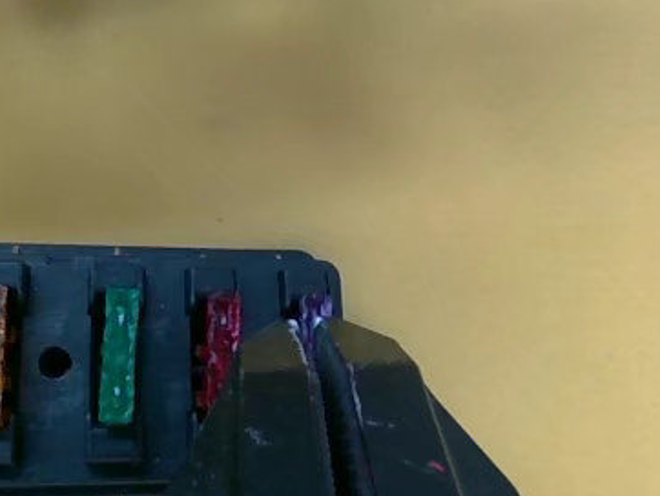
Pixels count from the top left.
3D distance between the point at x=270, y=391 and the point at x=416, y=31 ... 4.3 inches
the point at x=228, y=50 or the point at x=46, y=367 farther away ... The point at x=228, y=50
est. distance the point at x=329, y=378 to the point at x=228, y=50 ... 3.8 inches
